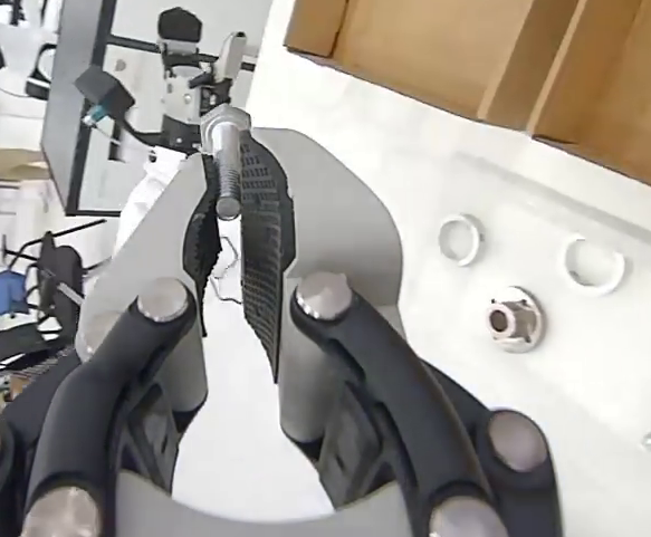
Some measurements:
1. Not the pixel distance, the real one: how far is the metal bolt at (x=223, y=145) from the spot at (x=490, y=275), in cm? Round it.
approximately 42 cm
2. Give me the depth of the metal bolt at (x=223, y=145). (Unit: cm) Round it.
approximately 12 cm
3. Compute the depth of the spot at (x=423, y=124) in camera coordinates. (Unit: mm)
approximately 559 mm
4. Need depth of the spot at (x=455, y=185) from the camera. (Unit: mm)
approximately 532 mm
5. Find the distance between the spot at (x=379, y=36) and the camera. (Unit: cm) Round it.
approximately 60 cm
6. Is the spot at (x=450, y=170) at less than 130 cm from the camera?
yes
